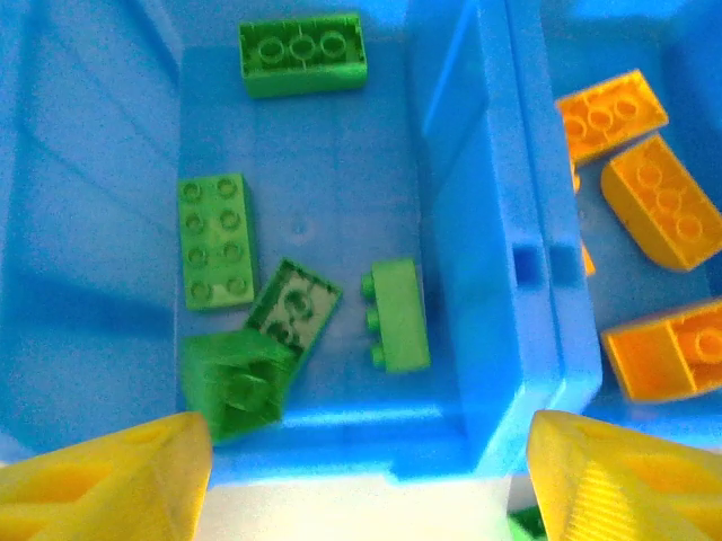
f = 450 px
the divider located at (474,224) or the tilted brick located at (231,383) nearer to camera divider
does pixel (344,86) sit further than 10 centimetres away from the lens Yes.
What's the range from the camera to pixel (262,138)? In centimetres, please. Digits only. 23.7
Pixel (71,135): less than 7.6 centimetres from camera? No.
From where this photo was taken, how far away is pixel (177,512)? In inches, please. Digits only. 3.1
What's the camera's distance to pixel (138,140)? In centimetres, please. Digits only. 18.7
